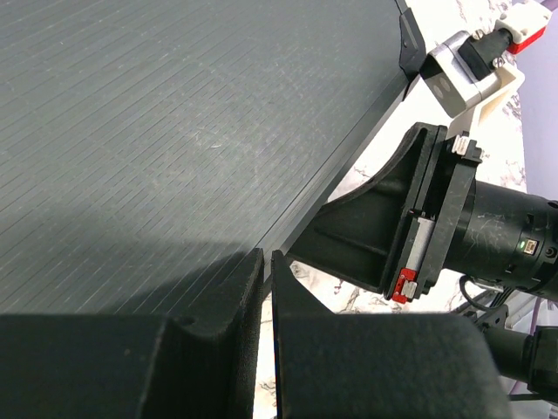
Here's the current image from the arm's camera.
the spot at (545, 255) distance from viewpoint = 17.4 cm
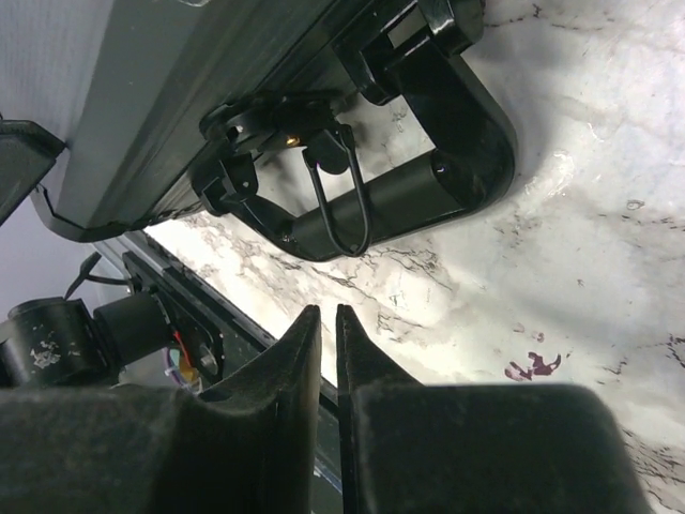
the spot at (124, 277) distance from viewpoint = 51.7 cm
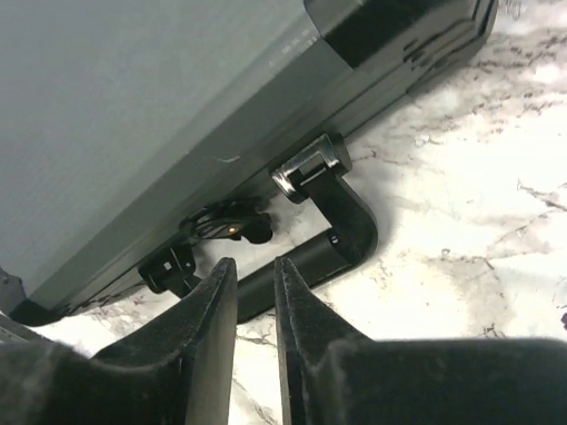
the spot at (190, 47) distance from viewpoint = 16.7 cm
